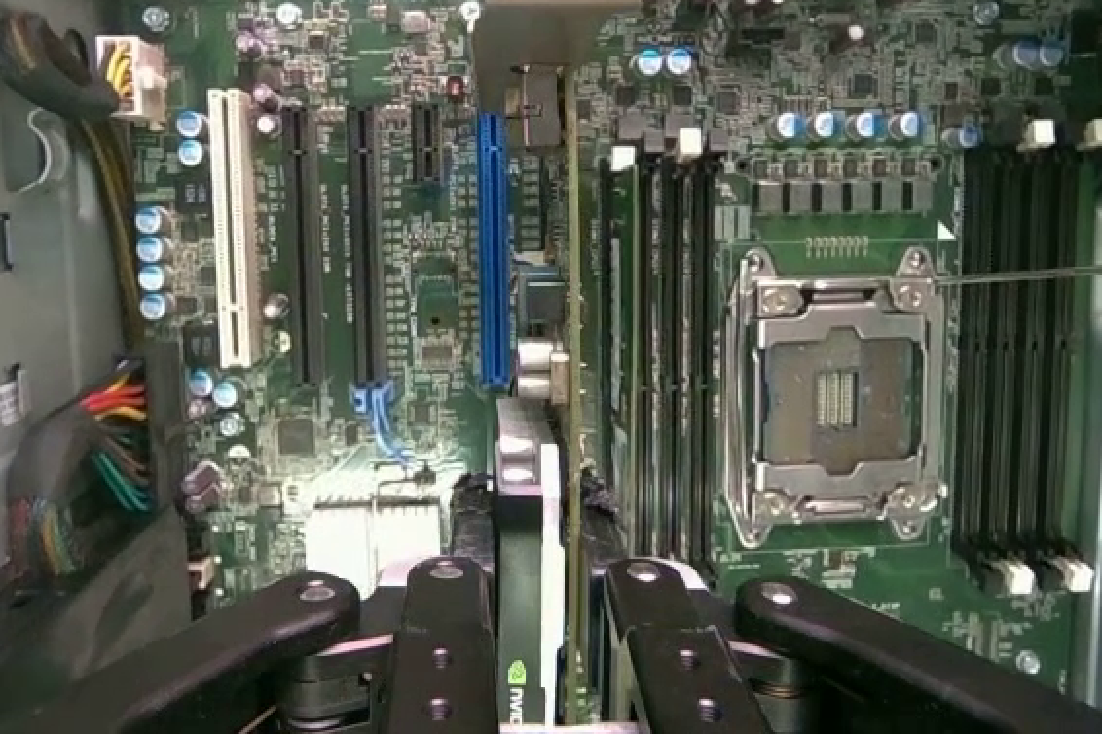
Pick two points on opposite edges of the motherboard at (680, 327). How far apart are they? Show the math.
Actual size ~ 30.0 cm
Endpoints: (180, 349), (1074, 311)
Size in the image = sqrt((1074 - 180)**2 + (349 - 311)**2) = 895 px
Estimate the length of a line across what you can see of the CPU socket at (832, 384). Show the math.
Actual size ~ 8.5 cm
Endpoints: (831, 276), (834, 521)
Size in the image = sqrt((834 - 831)**2 + (521 - 276)**2) = 245 px
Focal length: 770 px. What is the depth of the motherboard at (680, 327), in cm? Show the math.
Depth = focal length * actual size / size in the image = 770 * 30.0 / 895 = 25.8 cm
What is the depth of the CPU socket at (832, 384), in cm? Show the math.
Depth = focal length * actual size / size in the image = 770 * 8.5 / 245 = 26.7 cm
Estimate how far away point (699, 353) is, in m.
0.255
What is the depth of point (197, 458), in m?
0.254
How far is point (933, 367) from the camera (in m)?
0.260
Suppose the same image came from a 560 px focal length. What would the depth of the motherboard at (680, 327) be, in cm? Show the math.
Depth = focal length * actual size / size in the image = 560 * 30.0 / 895 = 18.8 cm
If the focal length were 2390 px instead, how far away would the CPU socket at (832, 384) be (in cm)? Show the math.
Depth = focal length * actual size / size in the image = 2390 * 8.5 / 245 = 82.9 cm
